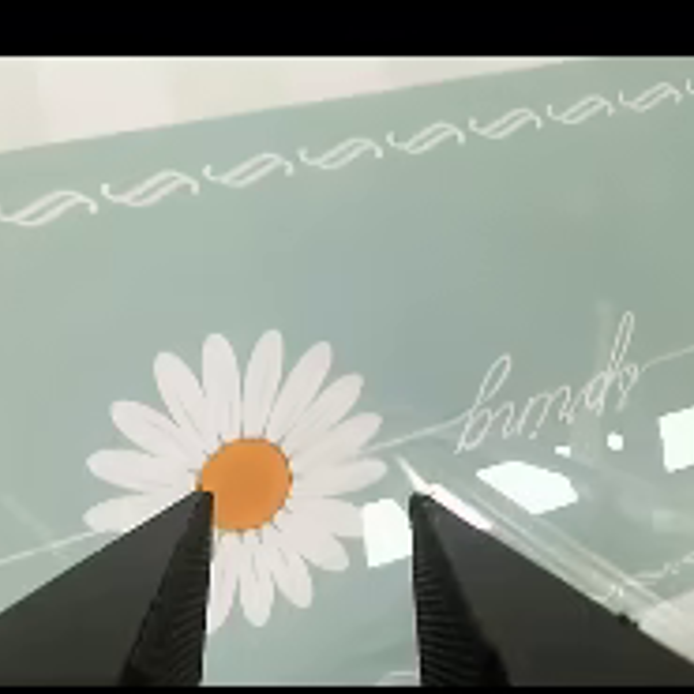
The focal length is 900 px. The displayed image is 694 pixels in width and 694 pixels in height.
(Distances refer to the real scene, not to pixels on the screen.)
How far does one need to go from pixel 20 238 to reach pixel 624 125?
237mm

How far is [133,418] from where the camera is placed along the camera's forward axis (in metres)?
0.308

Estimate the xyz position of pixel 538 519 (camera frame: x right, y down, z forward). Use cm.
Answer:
(8.5, 7.7, 40.1)

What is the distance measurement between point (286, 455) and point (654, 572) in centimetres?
21.4

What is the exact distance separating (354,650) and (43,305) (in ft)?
0.638

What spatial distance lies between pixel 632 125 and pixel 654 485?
16.8 cm

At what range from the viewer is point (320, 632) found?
1.196ft

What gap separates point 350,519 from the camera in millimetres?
358

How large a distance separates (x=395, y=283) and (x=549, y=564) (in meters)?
0.159

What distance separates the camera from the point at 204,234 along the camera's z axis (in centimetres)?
30.4

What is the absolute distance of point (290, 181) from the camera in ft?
1.027

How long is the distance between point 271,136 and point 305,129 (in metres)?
0.013

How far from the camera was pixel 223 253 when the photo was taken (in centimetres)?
30.9

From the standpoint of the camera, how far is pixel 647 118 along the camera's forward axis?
0.372 meters

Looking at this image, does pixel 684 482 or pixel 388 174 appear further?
pixel 684 482

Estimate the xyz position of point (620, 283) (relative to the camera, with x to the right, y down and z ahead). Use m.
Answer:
(0.116, -0.027, 0.387)

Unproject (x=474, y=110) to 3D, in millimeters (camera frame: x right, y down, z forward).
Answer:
(47, -87, 337)

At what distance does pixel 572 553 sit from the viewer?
0.414 meters

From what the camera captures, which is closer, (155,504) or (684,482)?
(155,504)

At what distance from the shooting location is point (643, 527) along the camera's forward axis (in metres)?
0.430
